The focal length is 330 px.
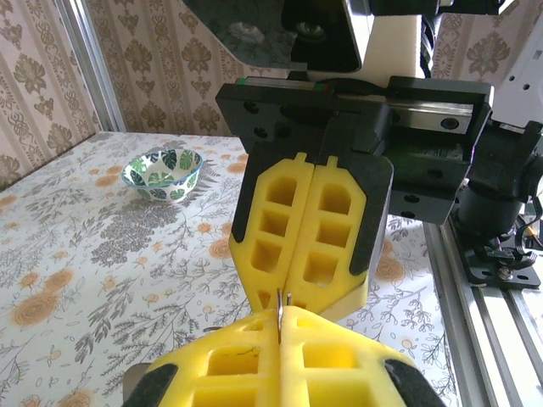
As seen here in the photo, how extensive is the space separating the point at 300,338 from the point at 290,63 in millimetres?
72

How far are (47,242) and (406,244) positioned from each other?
488mm

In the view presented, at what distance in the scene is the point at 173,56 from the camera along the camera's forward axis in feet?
2.323

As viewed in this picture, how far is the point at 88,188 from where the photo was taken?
1.885 feet

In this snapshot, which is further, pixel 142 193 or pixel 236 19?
pixel 142 193

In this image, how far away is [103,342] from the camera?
326 mm

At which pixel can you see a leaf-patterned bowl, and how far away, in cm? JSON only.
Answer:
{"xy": [162, 174], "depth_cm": 56.0}

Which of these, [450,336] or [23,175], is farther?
[23,175]

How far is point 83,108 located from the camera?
2.495 ft

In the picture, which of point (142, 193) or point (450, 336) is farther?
point (142, 193)

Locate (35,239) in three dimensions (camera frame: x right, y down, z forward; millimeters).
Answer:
(-340, 50, 464)

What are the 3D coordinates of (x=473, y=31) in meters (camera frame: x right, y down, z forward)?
(0.340, -0.295, 0.560)

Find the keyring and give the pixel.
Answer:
(279, 307)

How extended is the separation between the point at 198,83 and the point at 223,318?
560 mm

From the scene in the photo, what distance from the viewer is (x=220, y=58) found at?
2.253ft

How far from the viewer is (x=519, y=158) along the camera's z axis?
0.325 meters

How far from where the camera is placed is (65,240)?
0.459 meters

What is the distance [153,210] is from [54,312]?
0.194 m

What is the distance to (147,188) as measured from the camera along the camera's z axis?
0.473 metres
